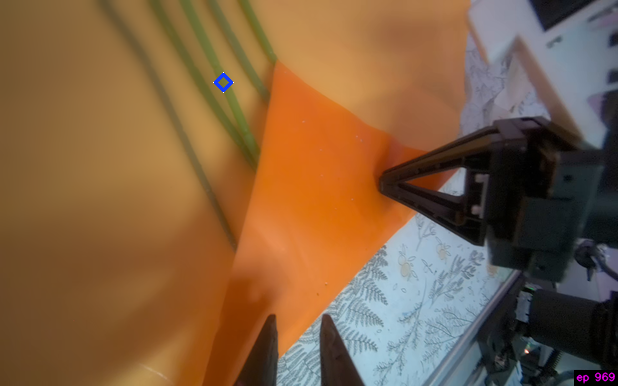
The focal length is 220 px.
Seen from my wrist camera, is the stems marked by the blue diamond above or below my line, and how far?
9.0 cm up
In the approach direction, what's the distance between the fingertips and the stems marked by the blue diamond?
approx. 8.9 cm
